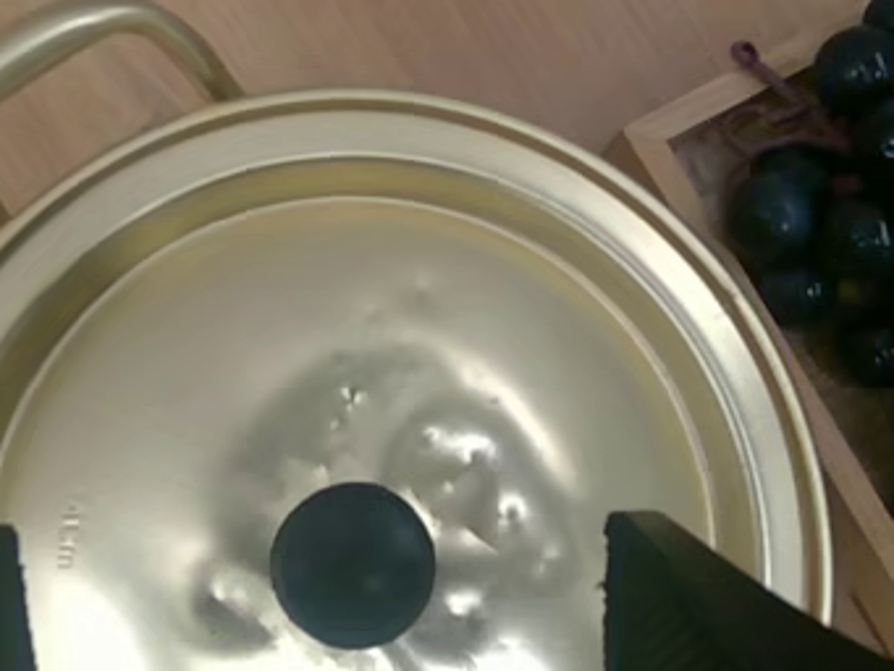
The lid knob has a width of 2.4 centimeters.
